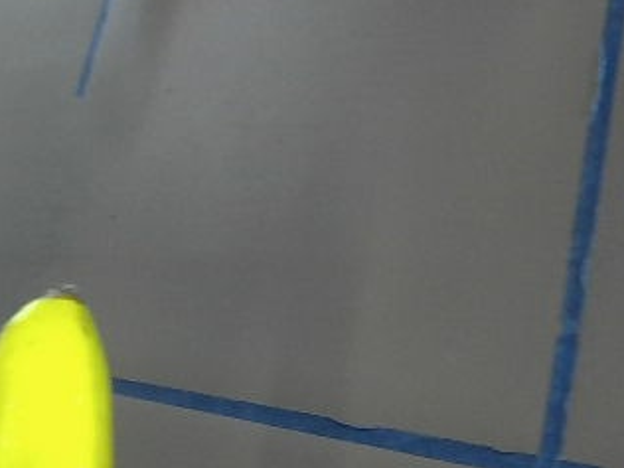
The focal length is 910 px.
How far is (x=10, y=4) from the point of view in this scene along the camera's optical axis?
0.784 metres

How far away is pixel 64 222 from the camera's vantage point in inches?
25.17

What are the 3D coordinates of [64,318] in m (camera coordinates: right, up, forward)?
(-0.062, -0.021, 0.224)

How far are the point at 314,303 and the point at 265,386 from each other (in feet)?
0.171

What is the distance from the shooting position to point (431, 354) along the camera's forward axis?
1.427 ft

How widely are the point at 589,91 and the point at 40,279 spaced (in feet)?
1.280

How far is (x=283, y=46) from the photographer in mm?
563

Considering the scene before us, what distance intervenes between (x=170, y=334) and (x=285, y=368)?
0.301 ft

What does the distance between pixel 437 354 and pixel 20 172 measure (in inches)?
15.67

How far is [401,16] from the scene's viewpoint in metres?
0.514

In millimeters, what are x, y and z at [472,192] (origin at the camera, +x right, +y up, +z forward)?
(78, 20, 451)

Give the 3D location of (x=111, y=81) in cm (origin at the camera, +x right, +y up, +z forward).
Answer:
(-14.6, 11.1, 65.9)

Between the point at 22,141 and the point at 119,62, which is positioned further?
the point at 22,141

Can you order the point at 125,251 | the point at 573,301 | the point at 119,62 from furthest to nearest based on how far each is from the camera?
the point at 119,62, the point at 125,251, the point at 573,301

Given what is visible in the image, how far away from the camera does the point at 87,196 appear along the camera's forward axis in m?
0.631

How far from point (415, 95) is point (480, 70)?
0.123ft

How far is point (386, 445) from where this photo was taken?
0.433 m

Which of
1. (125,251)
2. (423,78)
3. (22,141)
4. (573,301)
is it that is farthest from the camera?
(22,141)

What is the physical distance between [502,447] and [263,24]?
1.016ft

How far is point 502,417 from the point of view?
405 millimetres

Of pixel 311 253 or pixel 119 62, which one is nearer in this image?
pixel 311 253

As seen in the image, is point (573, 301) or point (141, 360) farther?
point (141, 360)

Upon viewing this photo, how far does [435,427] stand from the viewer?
42.1cm
